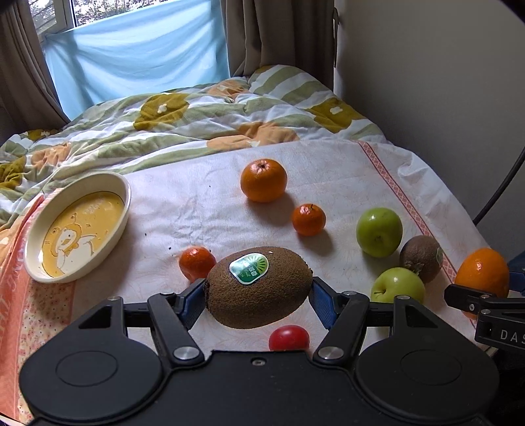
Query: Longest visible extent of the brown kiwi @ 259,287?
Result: 2.4 inches
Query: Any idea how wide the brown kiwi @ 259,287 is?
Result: 1.7 inches
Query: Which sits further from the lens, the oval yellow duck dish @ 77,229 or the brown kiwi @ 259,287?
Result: the oval yellow duck dish
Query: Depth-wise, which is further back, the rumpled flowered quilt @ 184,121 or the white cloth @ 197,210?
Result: the rumpled flowered quilt
